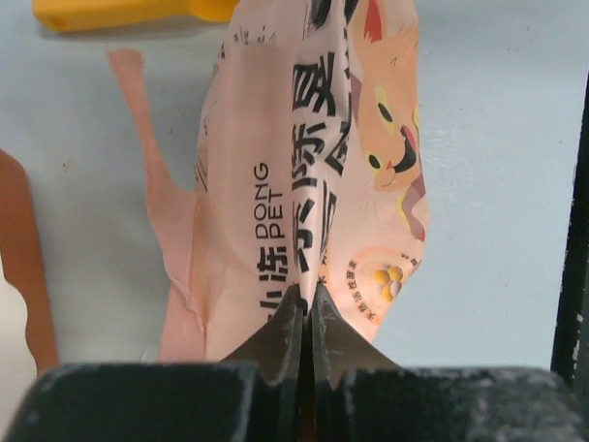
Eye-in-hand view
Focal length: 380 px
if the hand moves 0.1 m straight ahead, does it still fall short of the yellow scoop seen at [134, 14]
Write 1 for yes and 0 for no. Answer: 1
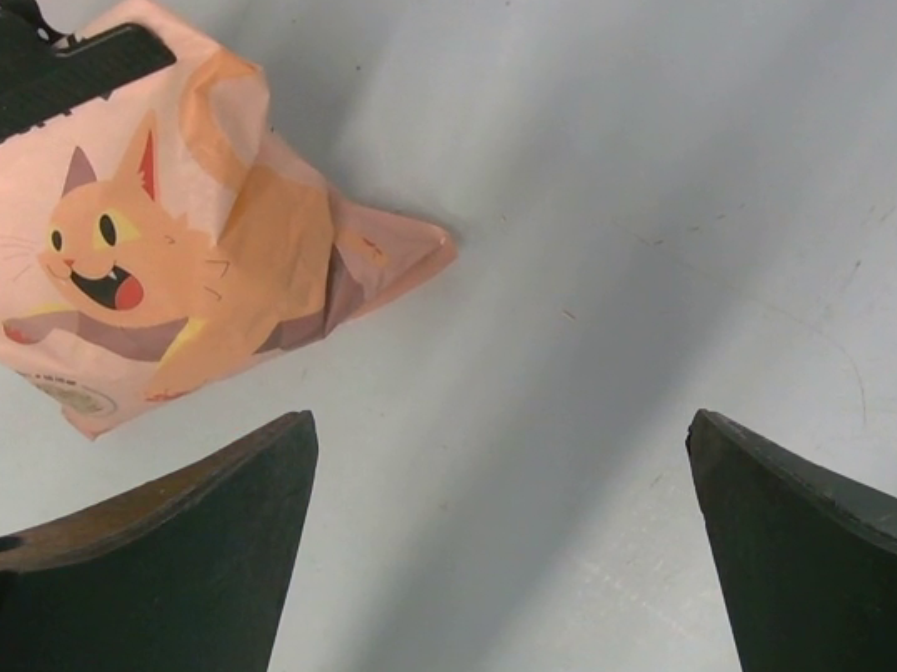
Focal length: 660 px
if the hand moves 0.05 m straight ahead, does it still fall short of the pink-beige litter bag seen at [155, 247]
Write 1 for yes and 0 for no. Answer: 1
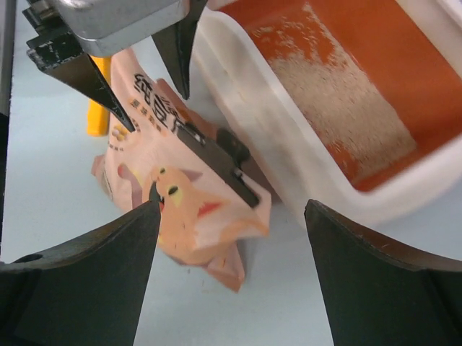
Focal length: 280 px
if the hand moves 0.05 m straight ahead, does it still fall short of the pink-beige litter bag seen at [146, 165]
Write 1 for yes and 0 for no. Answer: 1
